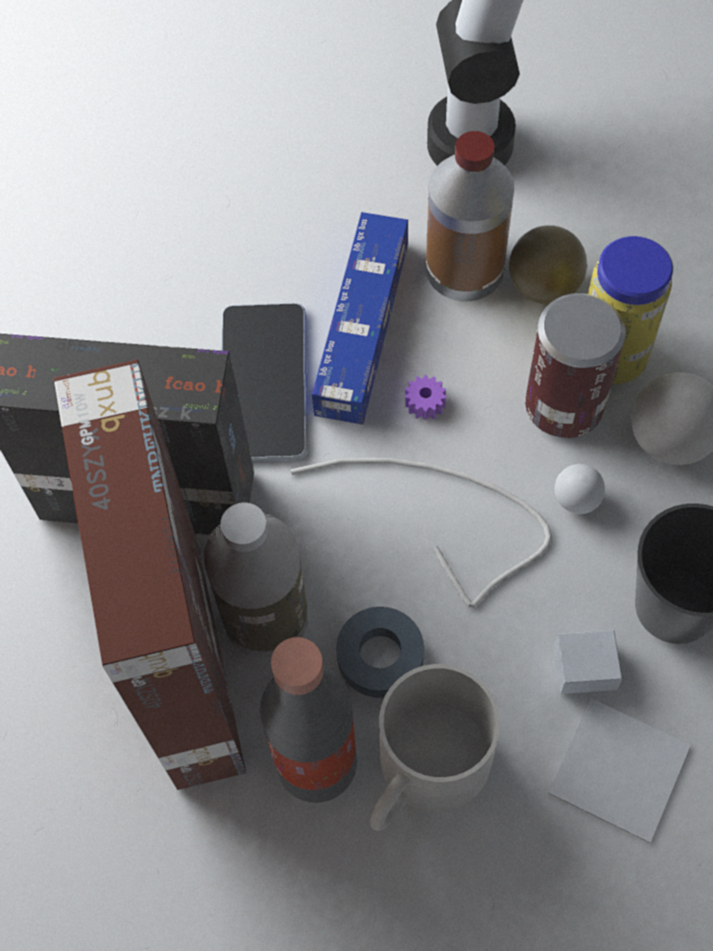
How far is the block seen at (587, 661) to the mug seen at (434, 741)?
About 0.128 m.

Is the mug seen at (434, 741) nearer the camera than point (109, 267), or is it the reverse?
The mug seen at (434, 741).

please estimate depth for point (664, 438)
About 1.051 m.

